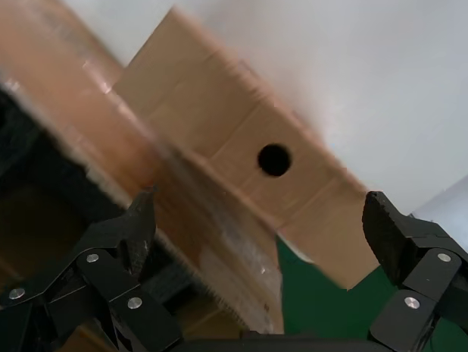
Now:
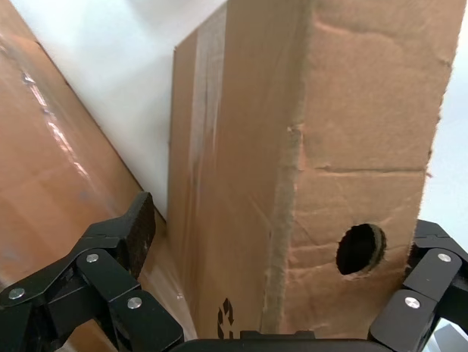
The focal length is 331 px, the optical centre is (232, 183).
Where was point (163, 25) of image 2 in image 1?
out of view
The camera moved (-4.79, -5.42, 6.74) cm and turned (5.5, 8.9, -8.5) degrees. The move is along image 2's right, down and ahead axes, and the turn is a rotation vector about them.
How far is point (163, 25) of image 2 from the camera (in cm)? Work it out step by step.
In image 1: out of view, so can't triangulate
Depth by eye ~ 26.1 cm
